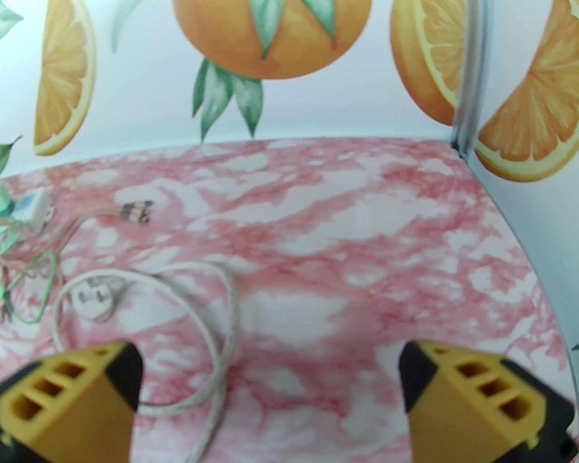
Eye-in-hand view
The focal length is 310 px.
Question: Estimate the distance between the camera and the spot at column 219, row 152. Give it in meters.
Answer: Approximately 0.398 metres.

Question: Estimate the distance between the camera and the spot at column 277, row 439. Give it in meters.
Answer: Approximately 0.144 metres.

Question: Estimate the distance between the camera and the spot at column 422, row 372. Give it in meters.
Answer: Approximately 0.077 metres.

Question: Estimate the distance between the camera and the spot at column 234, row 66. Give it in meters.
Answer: Approximately 0.379 metres.

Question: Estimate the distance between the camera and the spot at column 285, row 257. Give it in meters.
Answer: Approximately 0.254 metres.

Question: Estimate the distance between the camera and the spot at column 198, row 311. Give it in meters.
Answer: Approximately 0.218 metres.

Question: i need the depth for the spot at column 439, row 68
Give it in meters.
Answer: Approximately 0.356 metres.

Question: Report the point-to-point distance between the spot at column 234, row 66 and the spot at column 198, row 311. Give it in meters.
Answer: Approximately 0.326 metres.

